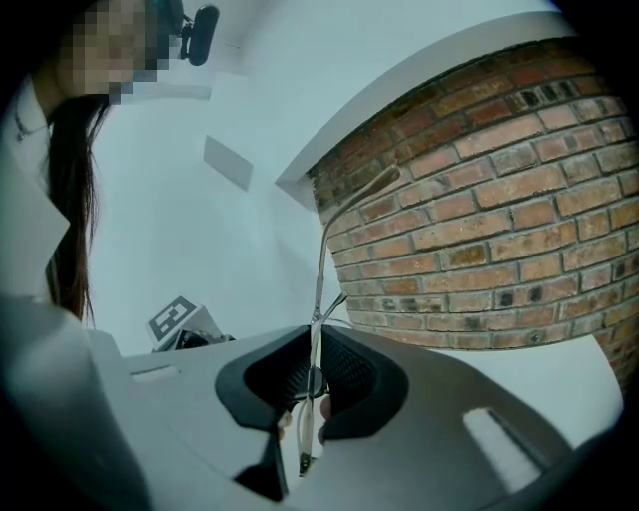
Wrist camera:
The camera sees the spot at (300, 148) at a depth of 0.369 m.
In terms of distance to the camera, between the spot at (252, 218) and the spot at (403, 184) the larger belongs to the spot at (252, 218).
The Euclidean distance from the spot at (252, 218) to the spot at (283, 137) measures 0.293 m.
